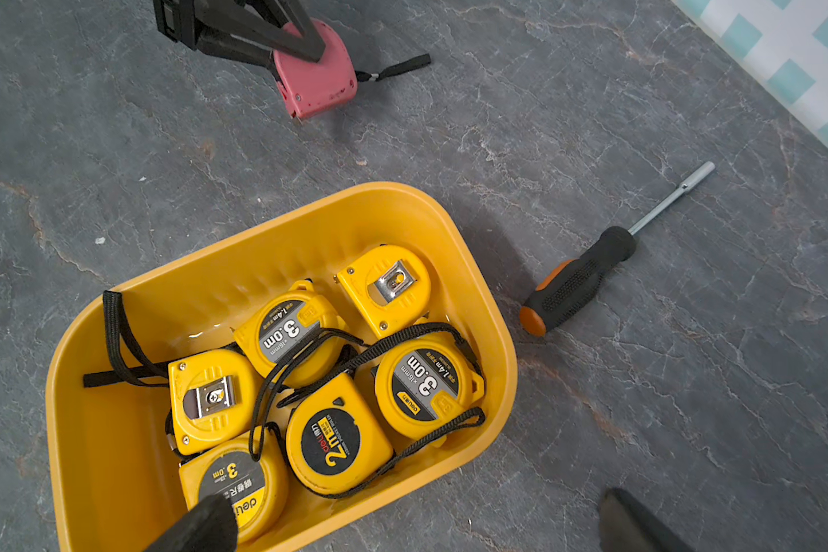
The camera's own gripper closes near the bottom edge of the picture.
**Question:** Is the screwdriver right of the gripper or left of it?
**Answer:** Right

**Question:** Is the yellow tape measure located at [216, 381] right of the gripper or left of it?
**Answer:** Left

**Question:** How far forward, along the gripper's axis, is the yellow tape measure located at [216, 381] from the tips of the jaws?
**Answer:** Approximately 13.3 cm

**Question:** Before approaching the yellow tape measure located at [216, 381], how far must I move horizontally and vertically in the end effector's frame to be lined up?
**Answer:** Left 12.6 cm, down 6.1 cm

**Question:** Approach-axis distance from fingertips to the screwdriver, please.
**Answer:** Approximately 16.8 cm

